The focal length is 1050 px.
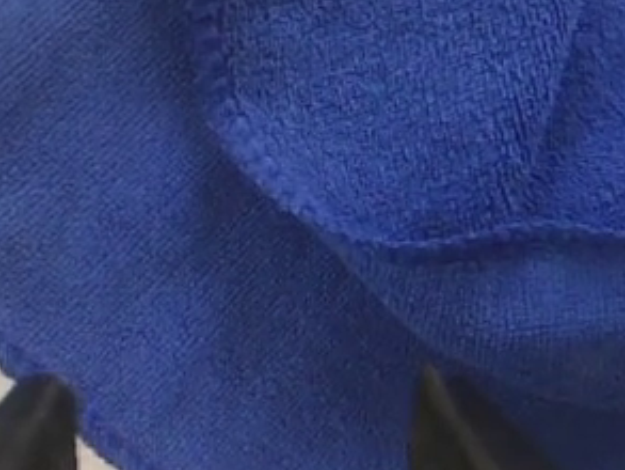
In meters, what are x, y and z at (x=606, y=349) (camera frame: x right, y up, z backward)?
(0.047, -0.018, -0.176)

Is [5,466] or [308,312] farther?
[308,312]

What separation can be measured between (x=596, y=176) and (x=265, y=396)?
0.07m

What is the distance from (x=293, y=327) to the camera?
0.631 ft

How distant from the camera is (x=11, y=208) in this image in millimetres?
175

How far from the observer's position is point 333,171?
18.8 centimetres

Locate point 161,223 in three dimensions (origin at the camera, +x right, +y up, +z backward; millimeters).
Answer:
(-27, 2, -184)

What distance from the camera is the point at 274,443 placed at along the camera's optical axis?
0.19 metres

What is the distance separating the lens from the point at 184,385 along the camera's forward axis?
185 millimetres

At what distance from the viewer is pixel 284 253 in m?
0.19

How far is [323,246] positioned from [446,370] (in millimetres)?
32

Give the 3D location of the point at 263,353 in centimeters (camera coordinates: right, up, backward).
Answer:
(-0.9, -2.1, -19.1)

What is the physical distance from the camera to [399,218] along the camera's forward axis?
19.0 cm

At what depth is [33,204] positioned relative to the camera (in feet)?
0.58

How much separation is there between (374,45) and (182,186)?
4.4cm

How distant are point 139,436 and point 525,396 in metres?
0.07

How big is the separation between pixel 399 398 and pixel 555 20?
0.252ft

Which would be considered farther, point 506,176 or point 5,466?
point 506,176

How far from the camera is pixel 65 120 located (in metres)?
0.18

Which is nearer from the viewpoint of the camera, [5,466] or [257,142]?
[5,466]

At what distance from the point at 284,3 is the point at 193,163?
0.110 ft
